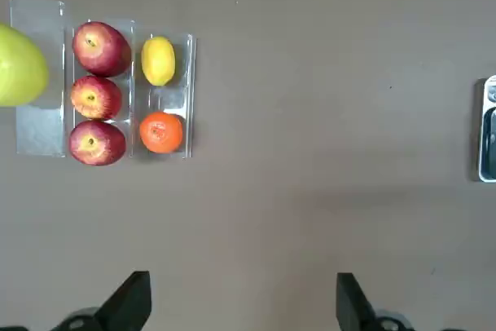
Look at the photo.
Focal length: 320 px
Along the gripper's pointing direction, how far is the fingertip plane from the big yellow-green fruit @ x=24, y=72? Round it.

It's 27 centimetres.

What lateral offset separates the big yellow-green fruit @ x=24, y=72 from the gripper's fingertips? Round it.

31 centimetres to the left or so.

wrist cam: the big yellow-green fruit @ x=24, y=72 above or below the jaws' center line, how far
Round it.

Nudge it 15 centimetres up.

